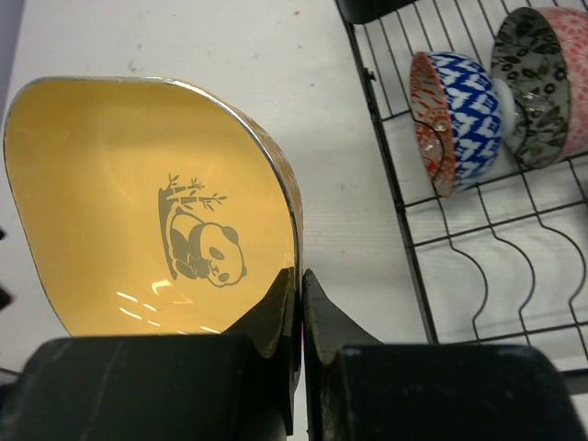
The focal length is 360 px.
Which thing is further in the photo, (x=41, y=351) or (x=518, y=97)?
(x=518, y=97)

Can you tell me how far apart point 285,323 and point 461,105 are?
0.682ft

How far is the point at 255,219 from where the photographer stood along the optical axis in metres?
0.168

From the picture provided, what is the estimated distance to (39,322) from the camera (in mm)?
524

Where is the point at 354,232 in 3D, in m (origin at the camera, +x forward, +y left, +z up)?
(0.367, -0.053, -0.007)

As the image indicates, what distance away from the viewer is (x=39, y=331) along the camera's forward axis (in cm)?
52.0

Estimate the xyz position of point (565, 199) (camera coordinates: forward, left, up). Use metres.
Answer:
(0.301, -0.222, 0.022)

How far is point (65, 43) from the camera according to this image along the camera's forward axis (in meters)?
0.604

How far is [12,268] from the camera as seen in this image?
0.567m

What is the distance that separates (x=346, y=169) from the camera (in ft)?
1.248

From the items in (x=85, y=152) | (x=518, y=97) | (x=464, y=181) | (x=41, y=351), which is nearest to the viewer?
(x=41, y=351)

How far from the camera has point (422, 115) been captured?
0.338m

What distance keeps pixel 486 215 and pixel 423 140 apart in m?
0.091

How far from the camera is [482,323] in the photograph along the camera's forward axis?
31.2 cm

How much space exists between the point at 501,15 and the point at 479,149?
188 millimetres

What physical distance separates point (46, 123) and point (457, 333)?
329mm

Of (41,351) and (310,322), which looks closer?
(41,351)
